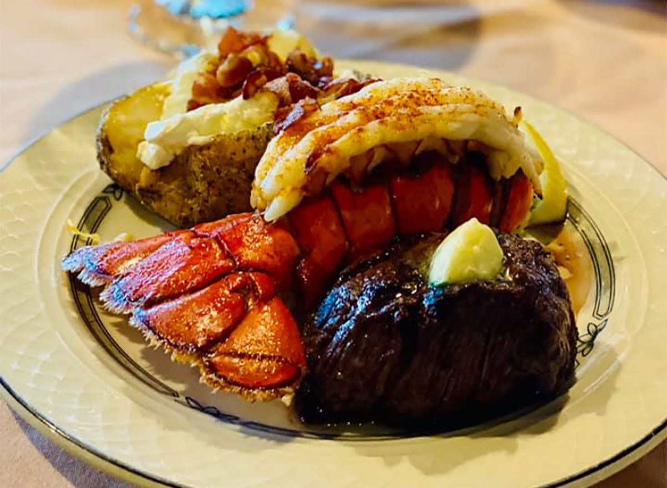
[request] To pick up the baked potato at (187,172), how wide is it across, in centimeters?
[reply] approximately 6.8 centimeters
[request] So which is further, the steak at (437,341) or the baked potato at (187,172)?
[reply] the baked potato
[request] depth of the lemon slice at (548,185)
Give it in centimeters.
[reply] approximately 52.4 centimeters
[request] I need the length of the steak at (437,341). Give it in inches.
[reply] approximately 3.7 inches
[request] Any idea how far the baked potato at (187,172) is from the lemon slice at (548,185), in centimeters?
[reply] approximately 15.6 centimeters
